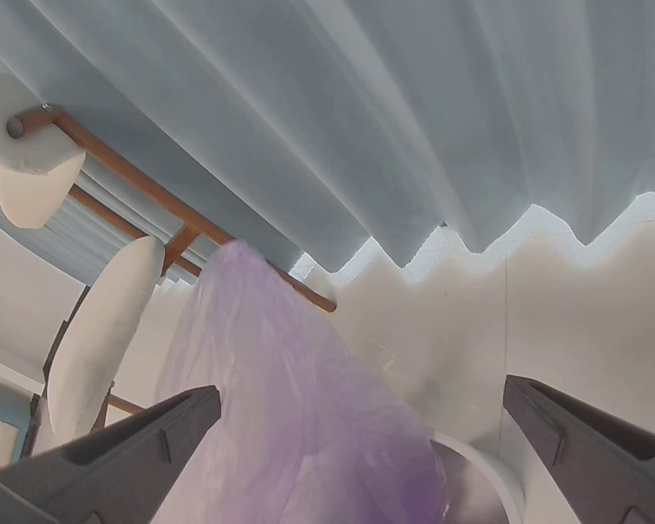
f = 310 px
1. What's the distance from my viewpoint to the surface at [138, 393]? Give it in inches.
47.0 in
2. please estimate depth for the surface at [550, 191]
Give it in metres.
0.424 m
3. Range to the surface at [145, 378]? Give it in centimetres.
120.8 cm
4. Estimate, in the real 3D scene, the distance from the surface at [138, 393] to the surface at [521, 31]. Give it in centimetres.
163.3 cm
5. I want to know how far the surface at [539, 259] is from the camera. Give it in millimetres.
488 mm
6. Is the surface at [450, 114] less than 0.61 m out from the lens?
Yep
